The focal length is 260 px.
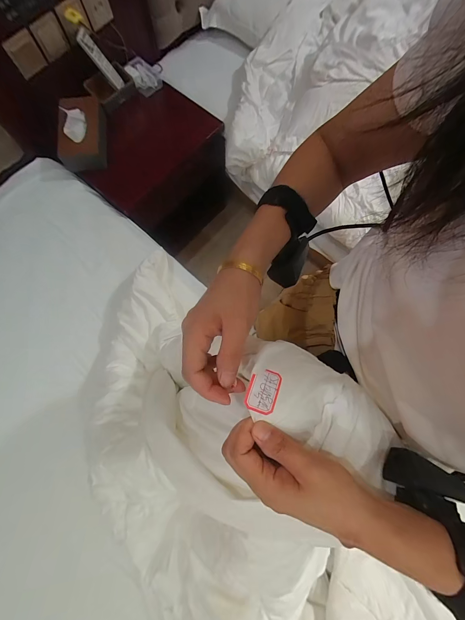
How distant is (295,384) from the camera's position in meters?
0.218

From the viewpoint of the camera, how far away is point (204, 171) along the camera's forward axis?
45.59 inches

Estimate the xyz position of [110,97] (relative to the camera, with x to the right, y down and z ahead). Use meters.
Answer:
(-0.436, -0.756, 0.930)

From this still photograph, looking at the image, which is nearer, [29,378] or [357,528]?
[357,528]

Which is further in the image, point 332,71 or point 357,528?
point 332,71

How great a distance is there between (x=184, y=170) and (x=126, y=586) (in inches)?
54.37

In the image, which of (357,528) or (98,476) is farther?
(98,476)

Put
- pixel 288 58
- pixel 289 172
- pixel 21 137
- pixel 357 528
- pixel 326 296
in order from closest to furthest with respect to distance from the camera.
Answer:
pixel 357 528 < pixel 289 172 < pixel 326 296 < pixel 21 137 < pixel 288 58

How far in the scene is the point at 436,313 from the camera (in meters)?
0.166

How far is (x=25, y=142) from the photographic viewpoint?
0.977m

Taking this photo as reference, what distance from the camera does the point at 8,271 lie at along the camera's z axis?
80.1 cm

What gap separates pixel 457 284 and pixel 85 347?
0.875 m

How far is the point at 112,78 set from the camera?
89.5 centimetres

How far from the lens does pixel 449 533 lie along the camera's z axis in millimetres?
195

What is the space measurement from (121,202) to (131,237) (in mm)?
465

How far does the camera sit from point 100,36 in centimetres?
86.8

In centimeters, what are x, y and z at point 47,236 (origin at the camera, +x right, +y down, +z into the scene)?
(-61.0, -24.2, 86.1)

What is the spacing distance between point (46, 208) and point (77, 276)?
26.7 cm

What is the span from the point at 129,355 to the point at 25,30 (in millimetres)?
909

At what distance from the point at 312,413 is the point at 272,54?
140.8 centimetres

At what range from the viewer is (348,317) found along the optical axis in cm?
29.3

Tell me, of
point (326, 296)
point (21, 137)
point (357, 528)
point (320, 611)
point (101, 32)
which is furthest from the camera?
point (21, 137)

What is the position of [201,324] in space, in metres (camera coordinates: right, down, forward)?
(-0.024, 0.012, 0.204)
